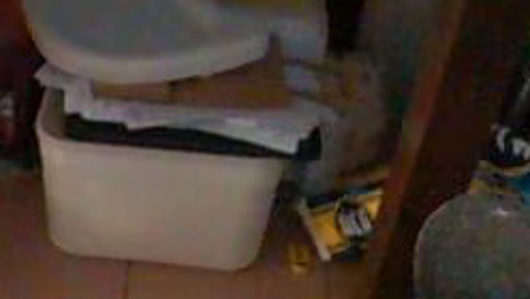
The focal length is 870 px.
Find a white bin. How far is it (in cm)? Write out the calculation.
Location: (159, 182)
Opposite edges: (43, 179), (265, 225)
Span in pixels = sqrt((265 - 43)^2 + (225 - 179)^2) = 227 px
Actual span ≈ 28.0 cm
Distance = focal length * actual span / span in pixels = 870 * 28.0 / 227 = 107.3 cm
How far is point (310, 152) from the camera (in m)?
1.02
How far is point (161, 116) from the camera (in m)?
1.00
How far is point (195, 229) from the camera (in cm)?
109.1
